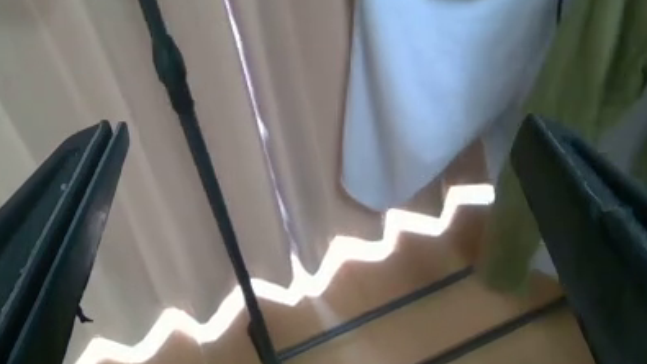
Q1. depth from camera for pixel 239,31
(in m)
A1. 0.862 m, roughly.

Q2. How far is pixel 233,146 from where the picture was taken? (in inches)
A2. Approximately 39.6 in.

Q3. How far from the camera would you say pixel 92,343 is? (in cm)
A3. About 123.8 cm.

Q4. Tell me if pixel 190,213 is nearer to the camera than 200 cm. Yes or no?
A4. Yes

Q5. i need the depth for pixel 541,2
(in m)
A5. It's about 0.849 m away.

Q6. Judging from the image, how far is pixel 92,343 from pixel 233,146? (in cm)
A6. My estimate is 63.2 cm.

